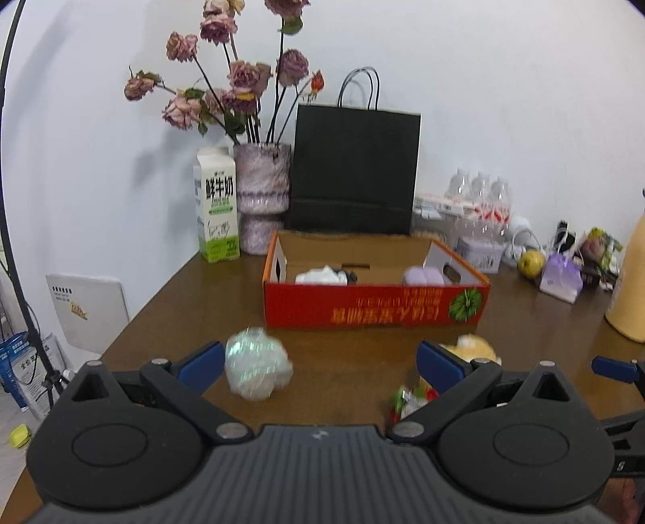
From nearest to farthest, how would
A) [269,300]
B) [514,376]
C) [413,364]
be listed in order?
[514,376] → [413,364] → [269,300]

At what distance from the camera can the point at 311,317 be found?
396 millimetres

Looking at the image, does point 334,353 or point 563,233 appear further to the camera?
point 563,233

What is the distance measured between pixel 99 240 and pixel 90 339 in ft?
1.466

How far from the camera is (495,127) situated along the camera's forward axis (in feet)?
2.103

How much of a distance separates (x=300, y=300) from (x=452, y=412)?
32.4 cm

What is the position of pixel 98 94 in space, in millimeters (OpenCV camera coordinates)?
(-661, -517, 593)

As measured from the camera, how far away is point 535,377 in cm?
7.4

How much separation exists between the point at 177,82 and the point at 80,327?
3.141 feet

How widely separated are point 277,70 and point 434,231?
0.476 meters

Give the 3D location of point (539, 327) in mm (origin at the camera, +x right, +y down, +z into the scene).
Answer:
(380, 103, 417)

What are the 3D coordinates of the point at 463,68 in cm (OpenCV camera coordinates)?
(36.6, -51.6, 58.5)

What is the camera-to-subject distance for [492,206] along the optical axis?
2.234 feet

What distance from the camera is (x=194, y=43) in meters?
0.418

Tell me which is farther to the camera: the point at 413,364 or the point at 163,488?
the point at 413,364

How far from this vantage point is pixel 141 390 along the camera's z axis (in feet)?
0.265

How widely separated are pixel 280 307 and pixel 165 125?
0.615m

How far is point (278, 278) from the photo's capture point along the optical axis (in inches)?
18.77

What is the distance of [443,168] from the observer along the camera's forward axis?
693 millimetres

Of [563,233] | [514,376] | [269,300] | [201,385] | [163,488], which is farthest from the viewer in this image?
[563,233]

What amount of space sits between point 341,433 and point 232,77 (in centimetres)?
54.6

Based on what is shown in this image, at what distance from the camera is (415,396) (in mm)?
246

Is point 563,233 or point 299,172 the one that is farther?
point 563,233
